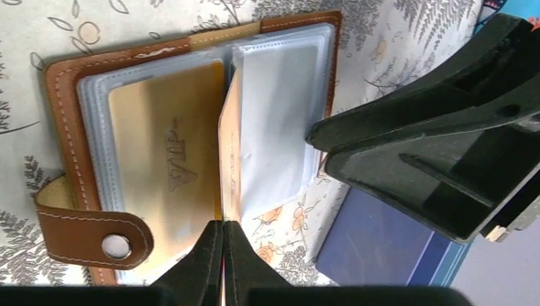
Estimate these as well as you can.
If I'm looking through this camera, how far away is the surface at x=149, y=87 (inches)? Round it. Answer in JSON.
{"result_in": 6}
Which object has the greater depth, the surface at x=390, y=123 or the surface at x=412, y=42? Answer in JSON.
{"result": "surface at x=412, y=42"}
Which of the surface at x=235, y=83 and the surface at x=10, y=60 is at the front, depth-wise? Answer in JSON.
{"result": "surface at x=10, y=60"}
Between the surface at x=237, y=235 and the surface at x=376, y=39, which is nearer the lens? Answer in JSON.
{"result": "surface at x=237, y=235"}
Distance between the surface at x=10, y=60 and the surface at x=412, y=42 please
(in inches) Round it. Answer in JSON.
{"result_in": 11}
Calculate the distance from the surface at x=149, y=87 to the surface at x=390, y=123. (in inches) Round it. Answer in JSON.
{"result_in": 5}
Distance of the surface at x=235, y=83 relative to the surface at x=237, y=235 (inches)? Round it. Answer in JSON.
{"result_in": 3}
